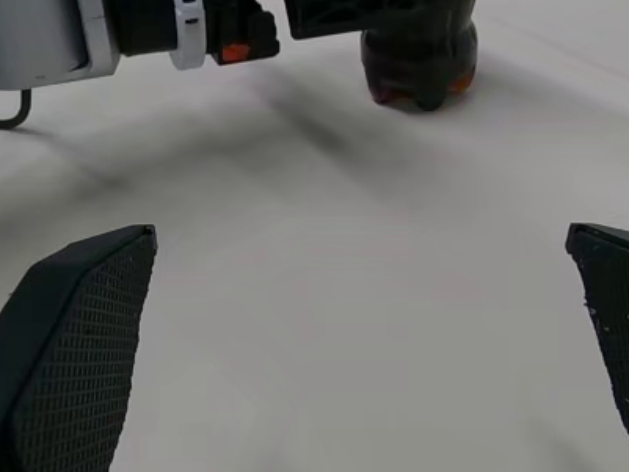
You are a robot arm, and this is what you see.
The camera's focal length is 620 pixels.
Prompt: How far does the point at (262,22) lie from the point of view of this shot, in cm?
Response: About 26 centimetres.

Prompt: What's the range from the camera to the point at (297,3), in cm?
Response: Estimated at 23 centimetres.

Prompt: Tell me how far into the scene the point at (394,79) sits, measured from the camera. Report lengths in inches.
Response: Roughly 12 inches.

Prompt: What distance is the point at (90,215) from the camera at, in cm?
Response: About 29 centimetres from the camera.

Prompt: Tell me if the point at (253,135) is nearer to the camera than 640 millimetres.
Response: yes

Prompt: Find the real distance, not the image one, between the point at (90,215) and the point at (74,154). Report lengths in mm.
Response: roughly 59 millimetres

